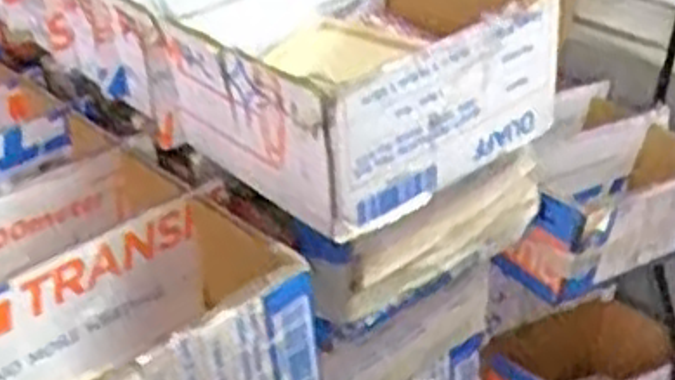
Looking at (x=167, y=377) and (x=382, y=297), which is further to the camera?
(x=382, y=297)

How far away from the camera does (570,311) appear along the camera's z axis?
0.838 meters

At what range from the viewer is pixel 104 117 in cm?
64.1

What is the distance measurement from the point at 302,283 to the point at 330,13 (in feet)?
0.608

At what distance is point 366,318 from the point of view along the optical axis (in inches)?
21.22

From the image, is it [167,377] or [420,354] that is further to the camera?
[420,354]

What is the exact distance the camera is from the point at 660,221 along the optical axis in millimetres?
690

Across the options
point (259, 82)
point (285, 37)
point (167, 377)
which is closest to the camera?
point (167, 377)

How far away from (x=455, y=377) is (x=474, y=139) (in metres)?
0.218

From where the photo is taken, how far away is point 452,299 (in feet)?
2.040

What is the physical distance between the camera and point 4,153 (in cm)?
58.8

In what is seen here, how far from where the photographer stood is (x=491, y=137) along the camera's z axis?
52.1 cm

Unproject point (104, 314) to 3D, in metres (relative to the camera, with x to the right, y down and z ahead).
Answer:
(-0.115, 0.062, 0.507)

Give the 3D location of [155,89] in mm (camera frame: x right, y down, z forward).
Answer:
(-94, -52, 533)

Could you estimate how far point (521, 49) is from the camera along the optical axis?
1.665 feet

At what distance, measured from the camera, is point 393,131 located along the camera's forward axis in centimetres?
46.6

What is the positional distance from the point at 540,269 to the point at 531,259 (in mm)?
11

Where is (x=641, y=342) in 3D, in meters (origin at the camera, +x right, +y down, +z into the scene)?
(0.245, 0.123, 0.854)

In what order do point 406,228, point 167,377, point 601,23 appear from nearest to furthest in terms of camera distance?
point 167,377, point 406,228, point 601,23

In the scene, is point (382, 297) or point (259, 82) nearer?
point (259, 82)

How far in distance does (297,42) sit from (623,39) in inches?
14.03

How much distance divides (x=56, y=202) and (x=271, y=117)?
14.6cm

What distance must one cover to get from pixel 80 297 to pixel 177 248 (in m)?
0.055
